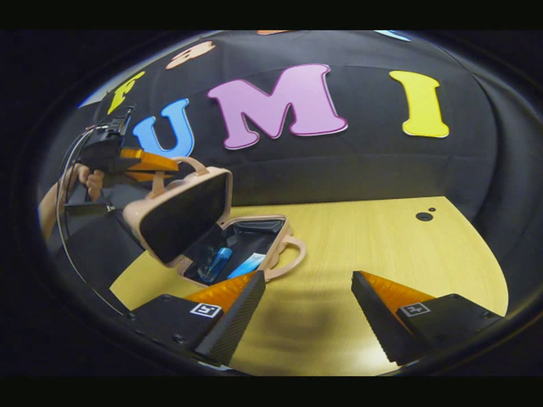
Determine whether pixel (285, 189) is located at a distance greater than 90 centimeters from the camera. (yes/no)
No.

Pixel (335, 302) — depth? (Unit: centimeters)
24.8

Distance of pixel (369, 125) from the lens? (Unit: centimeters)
36.1

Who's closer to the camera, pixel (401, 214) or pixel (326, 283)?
pixel (326, 283)

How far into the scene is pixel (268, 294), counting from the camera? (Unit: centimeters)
31.1

